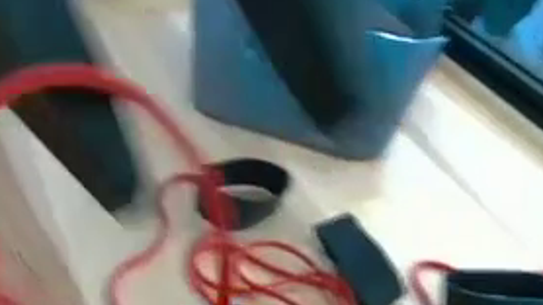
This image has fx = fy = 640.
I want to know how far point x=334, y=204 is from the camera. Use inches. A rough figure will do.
About 14 inches from the camera.

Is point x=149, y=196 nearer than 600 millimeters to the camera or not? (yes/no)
Yes.

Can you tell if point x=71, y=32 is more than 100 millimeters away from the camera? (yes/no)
No.

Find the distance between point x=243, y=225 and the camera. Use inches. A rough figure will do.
I'd estimate 12 inches.

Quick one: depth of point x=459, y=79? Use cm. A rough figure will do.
About 49 centimeters.

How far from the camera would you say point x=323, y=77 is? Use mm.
Close to 89 millimeters.

